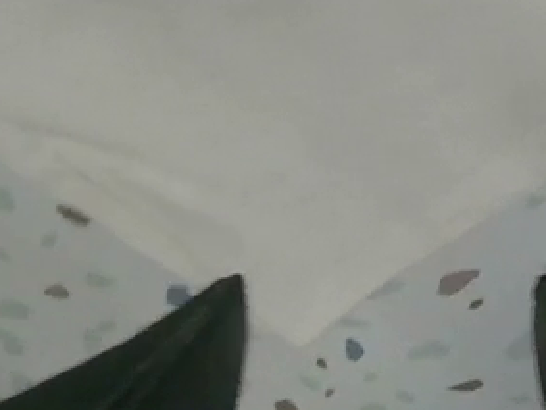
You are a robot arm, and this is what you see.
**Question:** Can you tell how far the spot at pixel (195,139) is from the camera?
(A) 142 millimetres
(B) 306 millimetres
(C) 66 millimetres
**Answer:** B

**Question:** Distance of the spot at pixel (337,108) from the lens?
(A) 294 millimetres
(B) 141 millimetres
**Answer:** A

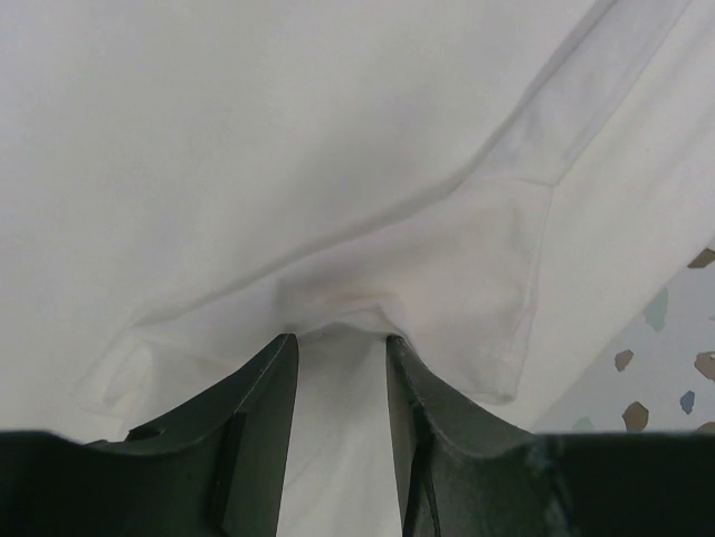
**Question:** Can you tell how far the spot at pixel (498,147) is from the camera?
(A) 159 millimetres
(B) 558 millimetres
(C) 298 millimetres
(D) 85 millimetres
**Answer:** A

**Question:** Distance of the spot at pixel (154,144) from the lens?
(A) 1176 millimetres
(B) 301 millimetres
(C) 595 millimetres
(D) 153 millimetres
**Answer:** D

